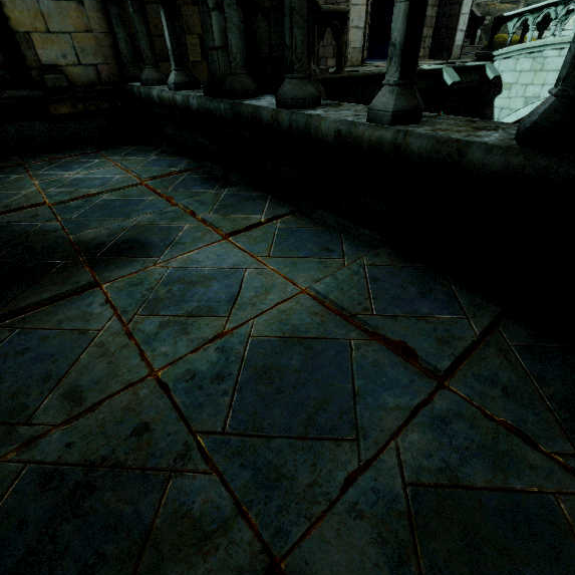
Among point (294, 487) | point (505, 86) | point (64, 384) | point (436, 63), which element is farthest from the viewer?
point (505, 86)

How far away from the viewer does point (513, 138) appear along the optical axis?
165 cm

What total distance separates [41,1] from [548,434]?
273 inches

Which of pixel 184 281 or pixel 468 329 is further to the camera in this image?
pixel 184 281

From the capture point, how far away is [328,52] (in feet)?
34.1

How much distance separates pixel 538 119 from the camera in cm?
143

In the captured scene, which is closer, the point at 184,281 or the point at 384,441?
the point at 384,441

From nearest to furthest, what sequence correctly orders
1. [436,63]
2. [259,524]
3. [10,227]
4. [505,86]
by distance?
[259,524] → [10,227] → [436,63] → [505,86]

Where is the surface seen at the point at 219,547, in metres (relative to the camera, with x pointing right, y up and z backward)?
(-0.21, -0.82, -1.04)

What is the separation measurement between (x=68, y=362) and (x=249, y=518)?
1205 mm

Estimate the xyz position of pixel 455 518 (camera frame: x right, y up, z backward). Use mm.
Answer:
(559, -767, -1065)

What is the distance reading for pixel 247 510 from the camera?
1115 mm

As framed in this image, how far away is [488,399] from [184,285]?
183 cm

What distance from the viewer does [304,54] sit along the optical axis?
2.46 metres

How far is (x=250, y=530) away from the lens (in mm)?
1069

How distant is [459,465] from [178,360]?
51.8 inches

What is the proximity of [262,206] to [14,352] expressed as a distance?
7.05 feet

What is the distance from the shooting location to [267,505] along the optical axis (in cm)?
112

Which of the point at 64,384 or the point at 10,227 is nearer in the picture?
the point at 64,384

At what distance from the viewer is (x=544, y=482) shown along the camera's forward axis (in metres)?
1.14

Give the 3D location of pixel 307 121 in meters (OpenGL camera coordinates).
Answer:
(0.15, 1.25, -2.39)

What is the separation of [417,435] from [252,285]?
4.25ft

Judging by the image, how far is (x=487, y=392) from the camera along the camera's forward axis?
1.43m
